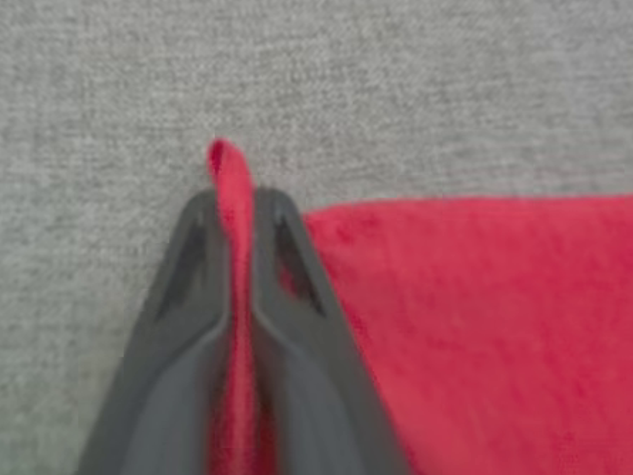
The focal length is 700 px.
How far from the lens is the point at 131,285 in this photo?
0.090m

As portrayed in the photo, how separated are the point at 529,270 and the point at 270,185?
36 millimetres

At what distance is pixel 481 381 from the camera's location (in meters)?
0.088

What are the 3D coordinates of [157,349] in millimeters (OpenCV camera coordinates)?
(-17, 12, 74)

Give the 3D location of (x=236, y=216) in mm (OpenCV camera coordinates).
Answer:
(-11, -3, 91)

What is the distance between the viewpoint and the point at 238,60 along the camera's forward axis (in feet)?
0.344

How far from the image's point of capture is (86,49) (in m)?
0.103

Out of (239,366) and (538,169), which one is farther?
(538,169)

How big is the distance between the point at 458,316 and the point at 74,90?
0.063m

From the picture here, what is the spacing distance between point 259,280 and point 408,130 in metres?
0.036

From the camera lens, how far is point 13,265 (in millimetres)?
89

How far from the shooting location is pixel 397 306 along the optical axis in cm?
9.1

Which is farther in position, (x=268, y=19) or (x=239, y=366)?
(x=268, y=19)

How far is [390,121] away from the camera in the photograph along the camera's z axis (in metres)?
0.103

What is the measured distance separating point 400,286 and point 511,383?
0.057ft

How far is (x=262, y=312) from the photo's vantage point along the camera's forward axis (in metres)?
0.078

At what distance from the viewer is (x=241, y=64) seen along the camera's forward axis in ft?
0.343

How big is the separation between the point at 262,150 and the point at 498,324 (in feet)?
0.129

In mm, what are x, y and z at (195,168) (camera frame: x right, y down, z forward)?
(-17, -10, 97)

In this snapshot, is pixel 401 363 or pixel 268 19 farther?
pixel 268 19

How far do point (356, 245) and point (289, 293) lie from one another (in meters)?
0.014
